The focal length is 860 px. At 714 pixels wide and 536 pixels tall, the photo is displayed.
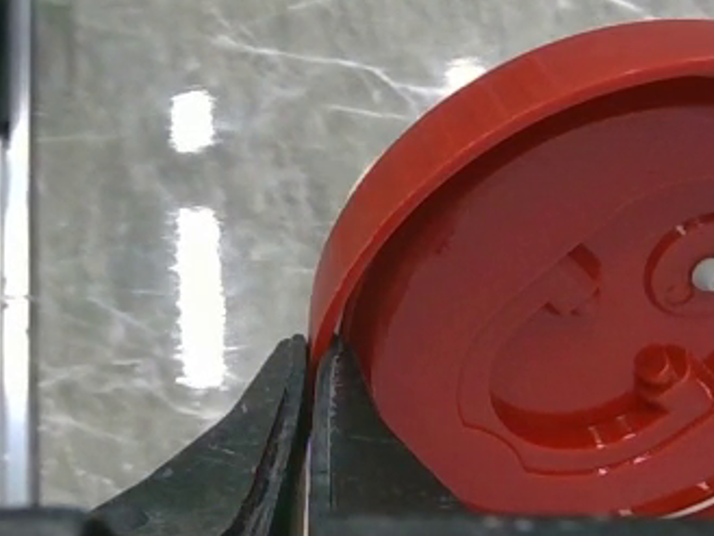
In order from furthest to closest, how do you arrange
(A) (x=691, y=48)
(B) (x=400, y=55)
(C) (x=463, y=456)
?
(B) (x=400, y=55) → (C) (x=463, y=456) → (A) (x=691, y=48)

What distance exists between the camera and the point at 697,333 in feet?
0.508

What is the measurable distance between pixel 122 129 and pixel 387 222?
447 millimetres

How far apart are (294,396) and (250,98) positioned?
1.429 ft

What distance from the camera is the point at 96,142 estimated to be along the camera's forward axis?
0.532 m

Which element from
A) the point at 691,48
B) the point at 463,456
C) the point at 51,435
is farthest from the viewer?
the point at 51,435

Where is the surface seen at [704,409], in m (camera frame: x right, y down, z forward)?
(0.064, 0.026, 0.158)

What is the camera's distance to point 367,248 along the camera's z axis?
0.398ft

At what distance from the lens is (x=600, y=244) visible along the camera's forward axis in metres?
0.142

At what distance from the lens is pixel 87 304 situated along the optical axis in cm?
50.9

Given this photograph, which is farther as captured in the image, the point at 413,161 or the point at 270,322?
the point at 270,322

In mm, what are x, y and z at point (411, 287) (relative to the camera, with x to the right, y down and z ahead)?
(9, 3, 138)

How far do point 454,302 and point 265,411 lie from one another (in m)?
0.044

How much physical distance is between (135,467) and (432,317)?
386 millimetres

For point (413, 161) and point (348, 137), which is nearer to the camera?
point (413, 161)

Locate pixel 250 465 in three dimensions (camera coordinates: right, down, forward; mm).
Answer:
(-11, 21, 91)

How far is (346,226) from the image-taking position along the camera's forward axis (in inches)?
5.14

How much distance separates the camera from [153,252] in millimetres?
514

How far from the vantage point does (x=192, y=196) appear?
520mm

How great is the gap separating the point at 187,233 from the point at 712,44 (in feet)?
1.394

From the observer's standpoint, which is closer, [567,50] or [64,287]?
[567,50]

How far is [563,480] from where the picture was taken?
16.1cm

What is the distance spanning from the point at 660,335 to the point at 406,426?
0.159 ft
